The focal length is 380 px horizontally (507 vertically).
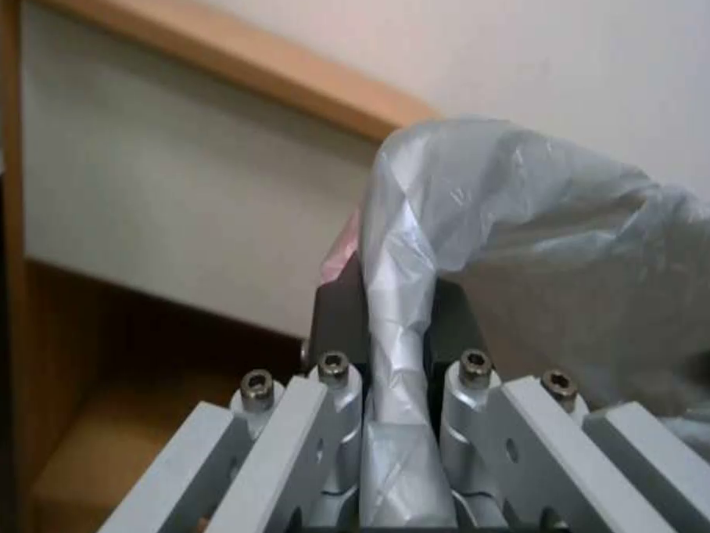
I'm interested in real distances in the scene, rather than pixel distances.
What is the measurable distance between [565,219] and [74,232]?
32.5cm

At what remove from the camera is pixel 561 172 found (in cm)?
12.7

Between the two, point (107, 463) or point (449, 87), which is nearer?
point (107, 463)

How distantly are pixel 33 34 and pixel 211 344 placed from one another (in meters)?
0.429

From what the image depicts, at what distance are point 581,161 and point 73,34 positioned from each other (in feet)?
0.972

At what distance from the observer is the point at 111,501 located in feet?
1.309

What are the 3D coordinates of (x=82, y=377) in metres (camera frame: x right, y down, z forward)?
(-0.321, 0.098, 0.439)

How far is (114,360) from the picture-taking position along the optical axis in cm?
52.1

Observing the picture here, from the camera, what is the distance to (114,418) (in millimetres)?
462

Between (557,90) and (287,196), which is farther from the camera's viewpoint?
(557,90)

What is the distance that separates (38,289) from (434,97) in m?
0.533

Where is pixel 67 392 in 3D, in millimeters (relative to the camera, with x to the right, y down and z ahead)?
(-318, 105, 412)

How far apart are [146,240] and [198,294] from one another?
0.164 ft

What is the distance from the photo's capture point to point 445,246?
12.0 centimetres

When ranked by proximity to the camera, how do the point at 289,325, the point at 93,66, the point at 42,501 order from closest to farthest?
the point at 93,66
the point at 289,325
the point at 42,501

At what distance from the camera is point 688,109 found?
2.148 feet

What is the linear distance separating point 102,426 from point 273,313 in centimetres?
28.9

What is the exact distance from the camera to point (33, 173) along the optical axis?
269mm

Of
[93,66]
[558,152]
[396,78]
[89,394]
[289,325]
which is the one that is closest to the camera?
[558,152]

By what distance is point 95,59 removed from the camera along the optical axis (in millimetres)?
249

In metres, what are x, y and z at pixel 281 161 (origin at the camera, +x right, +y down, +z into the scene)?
(-0.055, -0.059, 0.284)

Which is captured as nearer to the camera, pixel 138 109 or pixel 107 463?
pixel 138 109

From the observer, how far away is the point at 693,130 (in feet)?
2.187
